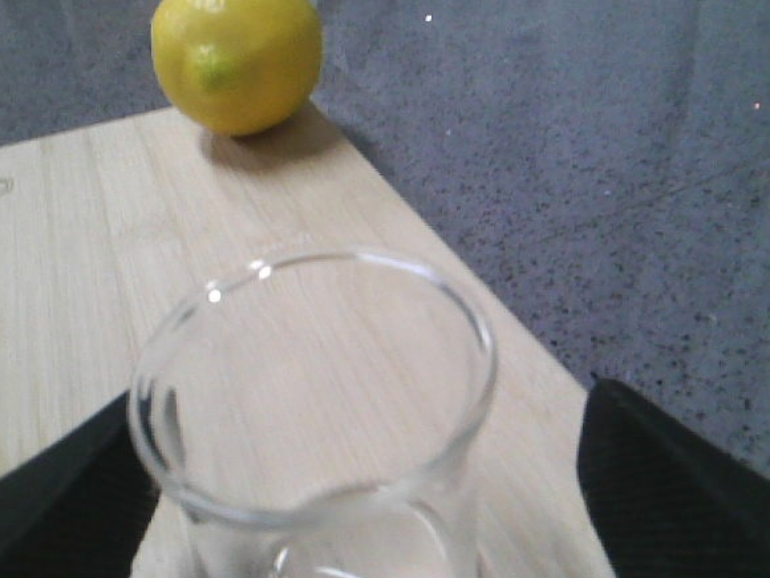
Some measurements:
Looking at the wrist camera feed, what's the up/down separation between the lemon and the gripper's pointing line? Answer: 6.3 cm up
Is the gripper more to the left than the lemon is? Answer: nope
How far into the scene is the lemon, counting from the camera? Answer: 22.6 cm
